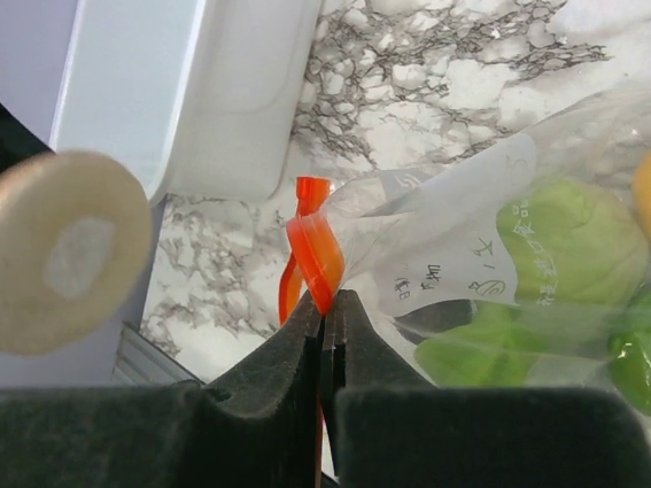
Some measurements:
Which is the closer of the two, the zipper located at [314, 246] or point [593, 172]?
The zipper located at [314, 246].
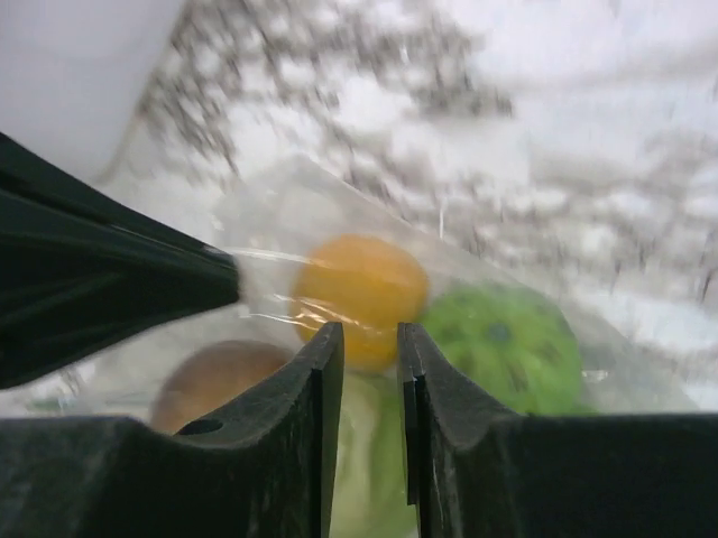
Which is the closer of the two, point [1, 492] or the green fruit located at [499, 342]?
Point [1, 492].
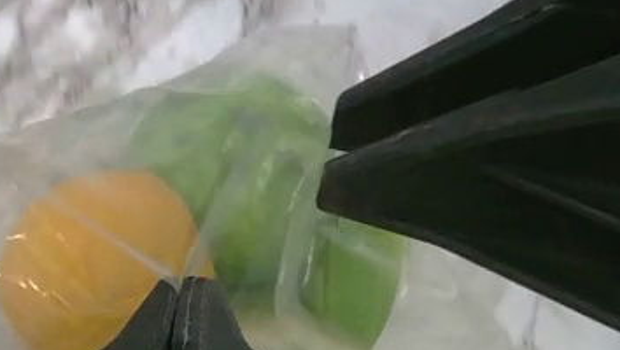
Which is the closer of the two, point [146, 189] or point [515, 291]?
Point [146, 189].
